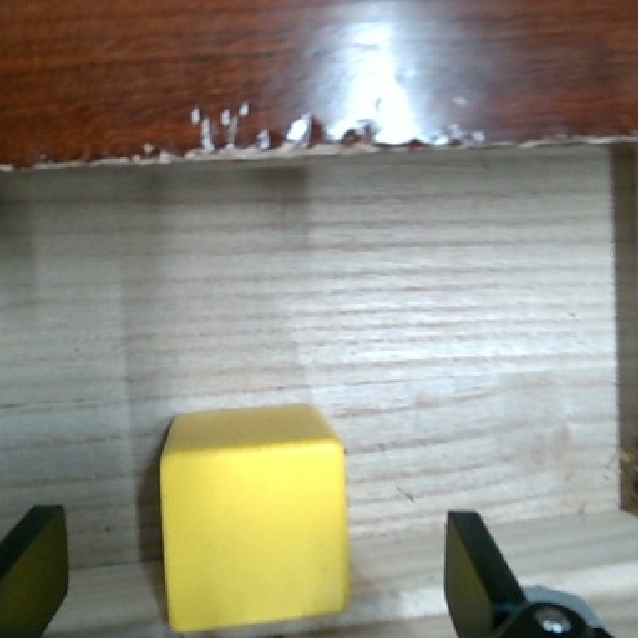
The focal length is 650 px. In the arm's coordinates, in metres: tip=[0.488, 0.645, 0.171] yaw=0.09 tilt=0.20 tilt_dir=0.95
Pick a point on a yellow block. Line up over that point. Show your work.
Yellow block: pixel (254, 515)
Where the gripper would land: (258, 507)
Offset right in the picture ≈ -0.001 m
Offset up in the picture ≈ -0.002 m
Picture right, in the arm's axes = (cos(yaw), sin(yaw)) = (cos(0.09), sin(0.09)) = (0.996, 0.090)
Picture up, in the arm's axes = (-sin(yaw), cos(yaw)) = (-0.090, 0.996)
Move = offset right × picture right + offset up × picture up = -0.001 × (0.996, 0.090) + (-0.002) × (-0.090, 0.996) = (-0.001, -0.002) m
New position = tip + move = (0.488, 0.645) + (-0.001, -0.002) = (0.487, 0.643) m
Length of the move = √((-0.001)² + (-0.002)²) = 0.002 m
Lined up to begin with (within 0.02 m)? 0.002 < 0.02, so yes
